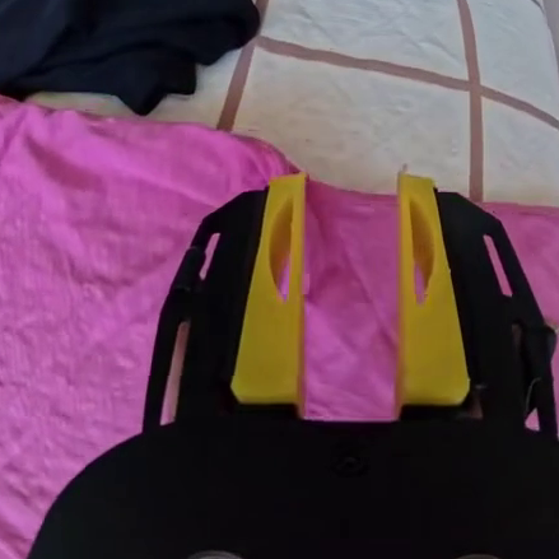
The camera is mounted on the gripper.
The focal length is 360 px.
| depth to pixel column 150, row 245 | 21.0 centimetres |
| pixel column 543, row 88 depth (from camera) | 23.3 centimetres |
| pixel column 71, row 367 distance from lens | 20.4 centimetres |
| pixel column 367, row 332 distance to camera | 21.1 centimetres |
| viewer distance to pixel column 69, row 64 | 19.9 centimetres |
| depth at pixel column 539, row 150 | 22.6 centimetres |
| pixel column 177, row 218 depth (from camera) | 21.1 centimetres |
